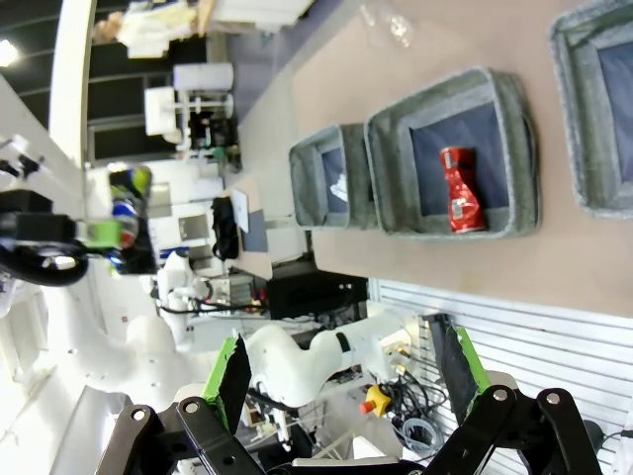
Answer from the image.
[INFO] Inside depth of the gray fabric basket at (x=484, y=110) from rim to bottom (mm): 73
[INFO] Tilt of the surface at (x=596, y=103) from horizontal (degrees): 17
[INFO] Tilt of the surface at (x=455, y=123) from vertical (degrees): 88
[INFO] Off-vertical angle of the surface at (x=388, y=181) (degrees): 2
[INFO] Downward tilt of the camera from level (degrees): 25
